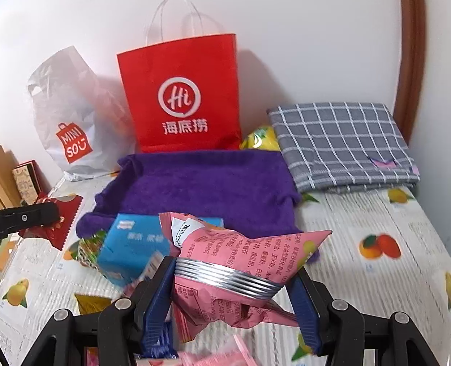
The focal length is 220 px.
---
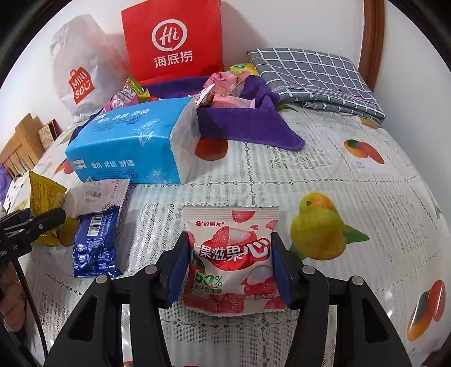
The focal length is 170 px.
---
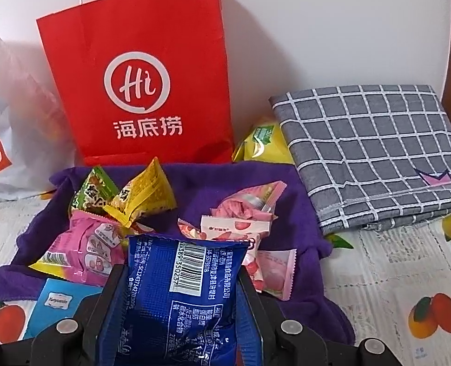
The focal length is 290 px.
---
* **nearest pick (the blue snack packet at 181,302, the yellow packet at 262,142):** The blue snack packet.
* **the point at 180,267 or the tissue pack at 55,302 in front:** The point at 180,267.
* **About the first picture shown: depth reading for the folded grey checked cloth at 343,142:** 43.7 centimetres.
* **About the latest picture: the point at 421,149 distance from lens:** 39.0 centimetres.
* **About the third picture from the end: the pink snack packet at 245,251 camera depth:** 9.3 centimetres.
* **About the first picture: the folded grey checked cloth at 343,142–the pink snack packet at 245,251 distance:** 44.2 centimetres.
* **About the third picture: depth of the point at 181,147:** 38.7 centimetres.
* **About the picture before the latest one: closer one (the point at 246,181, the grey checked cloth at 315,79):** The point at 246,181.
